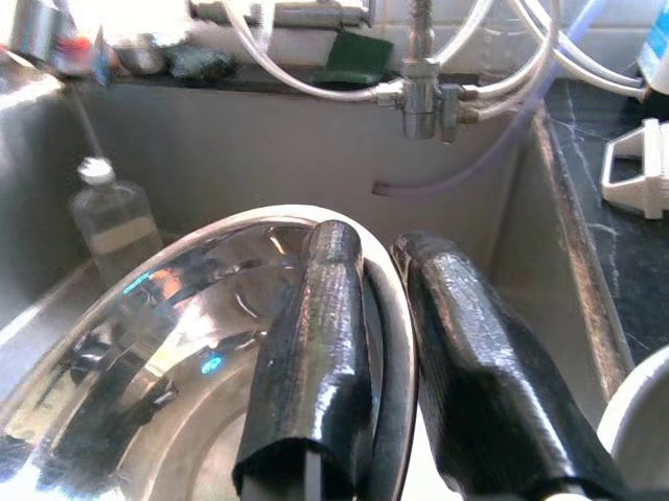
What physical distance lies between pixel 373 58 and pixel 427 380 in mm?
402

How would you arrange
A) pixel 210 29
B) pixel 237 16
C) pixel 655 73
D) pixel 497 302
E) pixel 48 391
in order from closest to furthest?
1. pixel 497 302
2. pixel 48 391
3. pixel 655 73
4. pixel 237 16
5. pixel 210 29

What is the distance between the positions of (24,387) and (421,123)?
259mm

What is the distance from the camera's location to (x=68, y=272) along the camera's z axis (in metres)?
0.522

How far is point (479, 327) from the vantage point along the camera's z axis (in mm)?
61

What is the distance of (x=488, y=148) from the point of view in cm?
38.3

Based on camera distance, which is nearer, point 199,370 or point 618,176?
point 199,370

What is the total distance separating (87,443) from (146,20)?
0.491m

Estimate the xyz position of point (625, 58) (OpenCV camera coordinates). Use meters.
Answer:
(0.246, -0.157, 0.350)

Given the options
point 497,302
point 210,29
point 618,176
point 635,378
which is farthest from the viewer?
point 210,29

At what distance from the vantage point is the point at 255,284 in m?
0.164

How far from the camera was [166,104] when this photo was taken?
0.474 meters

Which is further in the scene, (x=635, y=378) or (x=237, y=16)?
(x=237, y=16)

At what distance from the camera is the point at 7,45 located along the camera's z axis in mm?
242

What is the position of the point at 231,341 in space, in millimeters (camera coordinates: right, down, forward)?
(-42, 40, 167)

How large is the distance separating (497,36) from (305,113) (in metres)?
0.193

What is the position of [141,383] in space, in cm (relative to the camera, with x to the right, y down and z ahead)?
(-7.7, 5.6, 16.5)

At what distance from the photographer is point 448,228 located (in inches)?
17.77

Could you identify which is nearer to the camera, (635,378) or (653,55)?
(635,378)

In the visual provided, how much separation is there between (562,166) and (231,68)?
0.354 m

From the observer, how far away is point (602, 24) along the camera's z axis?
1.132ft

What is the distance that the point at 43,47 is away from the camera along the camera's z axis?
0.245m

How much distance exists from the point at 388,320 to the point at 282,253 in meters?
0.081
